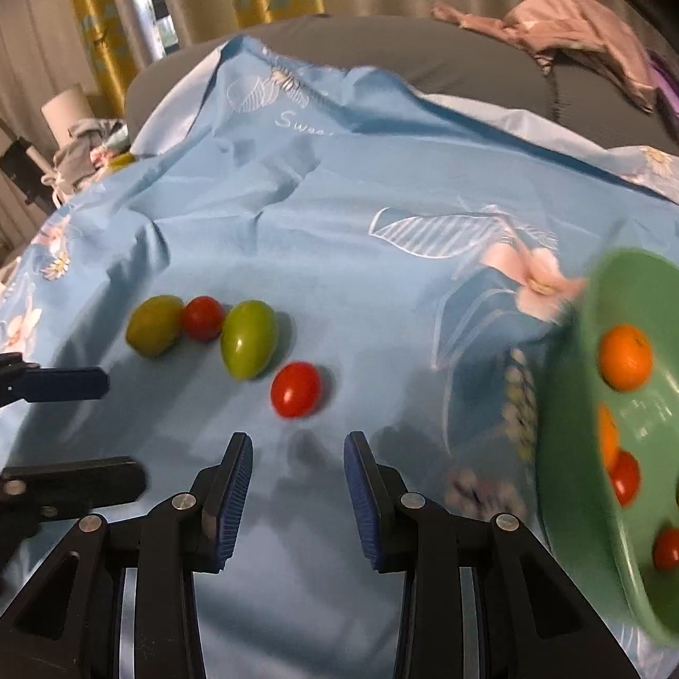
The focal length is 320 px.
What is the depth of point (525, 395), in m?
0.12
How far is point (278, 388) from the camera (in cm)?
15.7
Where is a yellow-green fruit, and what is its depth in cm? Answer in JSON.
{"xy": [152, 331], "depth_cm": 18.7}
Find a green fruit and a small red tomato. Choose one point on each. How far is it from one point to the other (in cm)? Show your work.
Green fruit: at (251, 328), depth: about 16.8 cm
Small red tomato: at (297, 387), depth: about 15.3 cm
Difference across the image: about 3.8 cm
Depth difference = 16.8 - 15.3 = 1.5 cm
Total distance = sqrt(difference across the image^2 + depth difference^2) = sqrt(3.8^2 + 1.5^2) = 4.1 cm
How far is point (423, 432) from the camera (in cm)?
14.8
